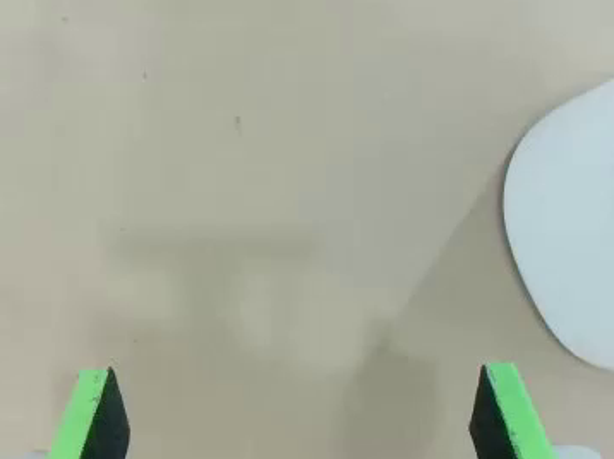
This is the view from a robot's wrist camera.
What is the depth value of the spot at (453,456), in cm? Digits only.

25

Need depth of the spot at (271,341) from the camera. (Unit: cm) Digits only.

25

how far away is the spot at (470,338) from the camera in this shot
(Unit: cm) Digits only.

26

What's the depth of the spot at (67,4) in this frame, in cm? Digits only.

24

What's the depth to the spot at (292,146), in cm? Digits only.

25

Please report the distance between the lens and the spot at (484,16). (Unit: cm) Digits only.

28

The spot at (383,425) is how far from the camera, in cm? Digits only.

25

